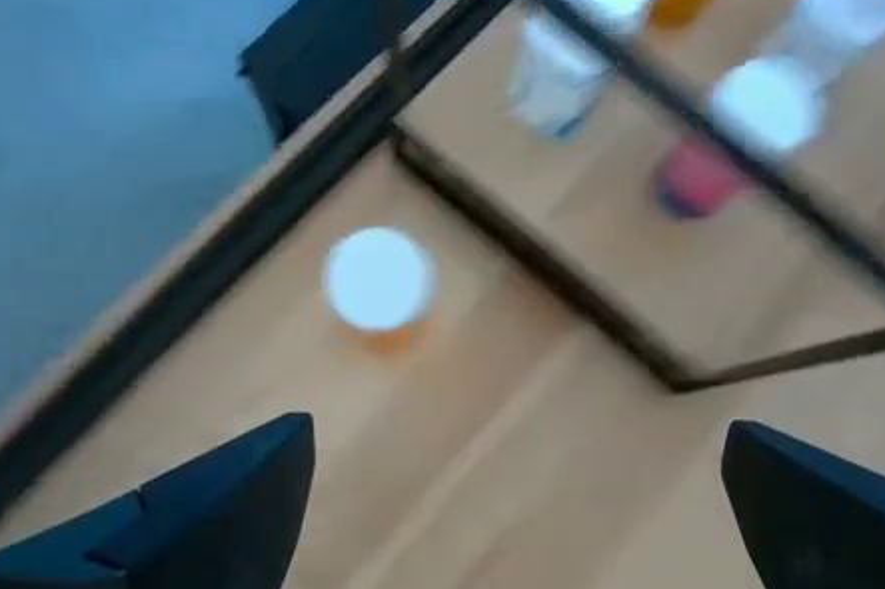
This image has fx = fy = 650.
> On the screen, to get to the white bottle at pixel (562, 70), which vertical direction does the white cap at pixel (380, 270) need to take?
up
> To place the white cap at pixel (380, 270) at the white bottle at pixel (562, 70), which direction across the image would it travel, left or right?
right
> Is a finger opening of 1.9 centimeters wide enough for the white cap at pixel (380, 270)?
nope
